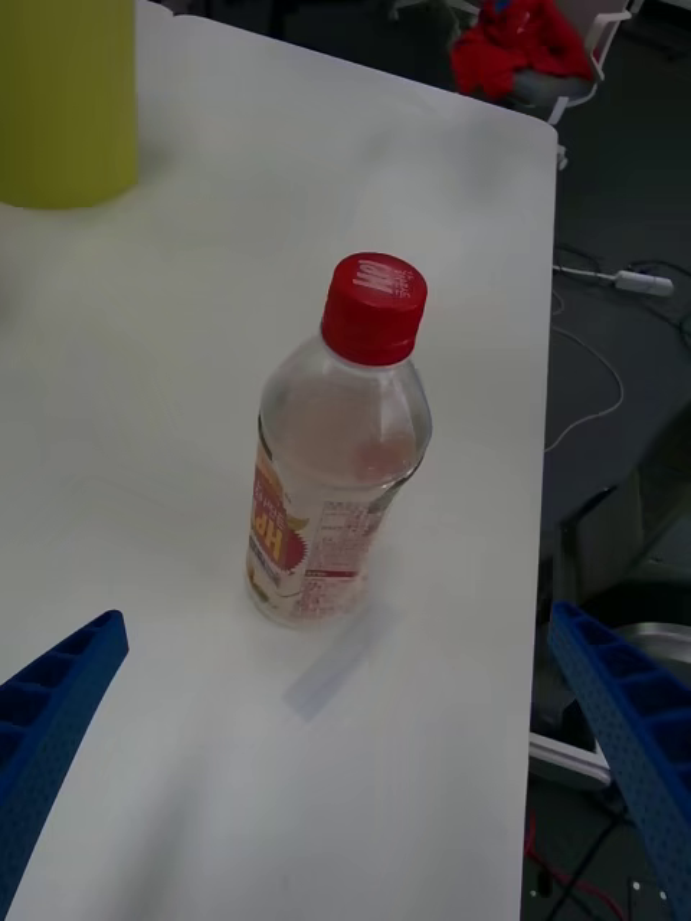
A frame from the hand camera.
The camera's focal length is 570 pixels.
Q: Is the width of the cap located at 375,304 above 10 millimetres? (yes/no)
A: yes
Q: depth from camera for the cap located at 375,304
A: Around 16.6 centimetres.
